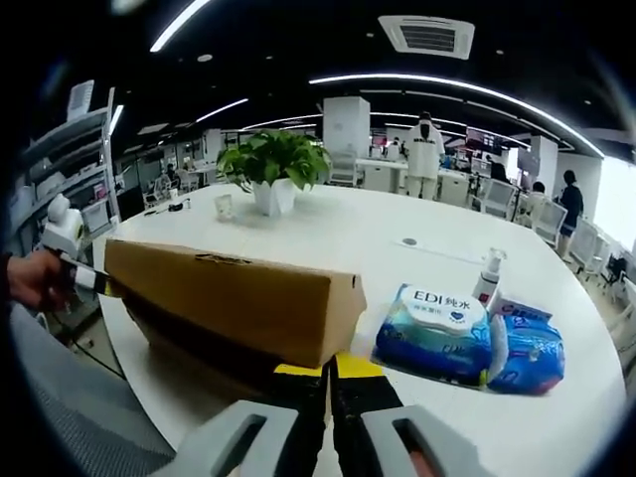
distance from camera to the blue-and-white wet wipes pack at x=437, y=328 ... 0.19 metres
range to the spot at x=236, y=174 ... 0.63 metres
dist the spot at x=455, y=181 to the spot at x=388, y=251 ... 2.88 metres
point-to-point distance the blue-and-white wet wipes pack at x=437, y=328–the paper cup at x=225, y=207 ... 0.73 metres
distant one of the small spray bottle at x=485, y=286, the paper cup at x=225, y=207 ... the paper cup
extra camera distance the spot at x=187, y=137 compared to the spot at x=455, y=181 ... 1.96 metres
